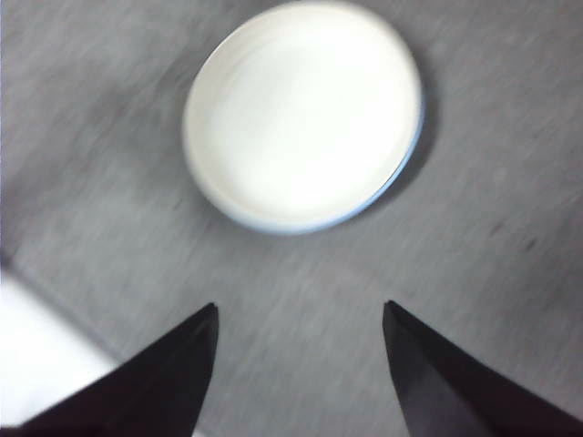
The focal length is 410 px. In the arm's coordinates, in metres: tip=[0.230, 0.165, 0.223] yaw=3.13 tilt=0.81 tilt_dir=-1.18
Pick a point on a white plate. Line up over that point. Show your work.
White plate: pixel (304, 109)
Going straight down, the gripper lands at: (402, 348)
Offset right in the picture ≈ -0.067 m
Offset up in the picture ≈ 0.204 m
Picture right, in the arm's axes = (cos(yaw), sin(yaw)) = (cos(3.13), sin(3.13)) = (-1.000, 0.012)
Picture up, in the arm's axes = (-sin(yaw), cos(yaw)) = (-0.012, -1.000)
Move = offset right · picture right + offset up · picture up = -0.067 · (-1.000, 0.012) + 0.204 · (-0.012, -1.000) = (0.065, -0.205) m
New position = tip + move = (0.230, 0.165) + (0.065, -0.205) = (0.295, -0.040) m
Distance to move = √(0.065² + (-0.205)²) = 0.215 m
Lined up before moving (within 0.02 m)? 0.215 ≥ 0.02, so no
